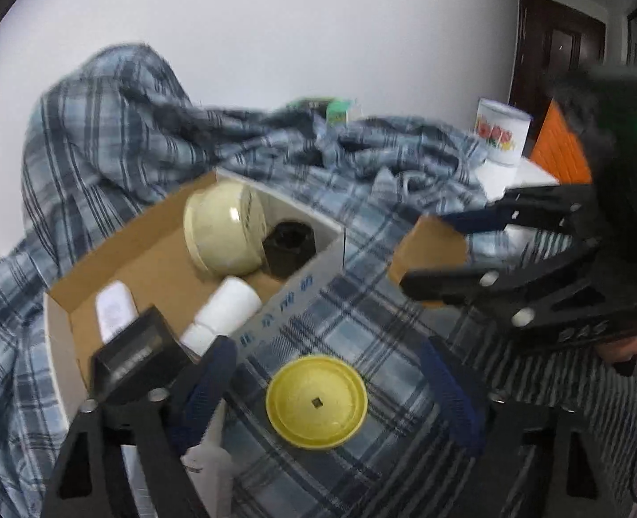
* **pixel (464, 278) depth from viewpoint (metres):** 0.112
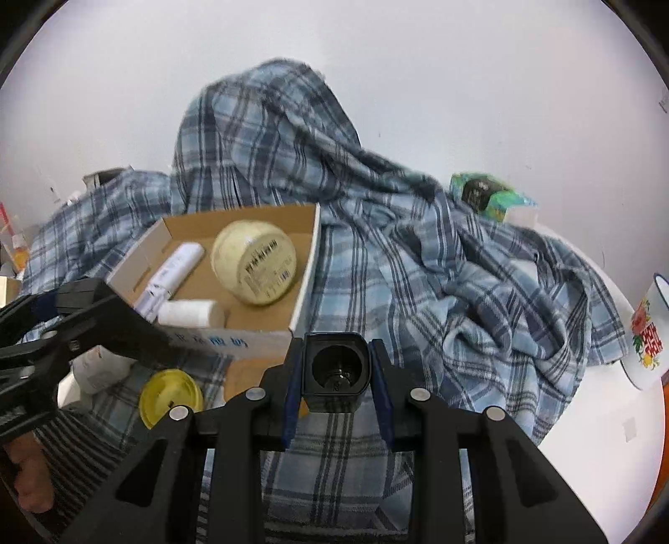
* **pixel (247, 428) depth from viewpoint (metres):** 0.062
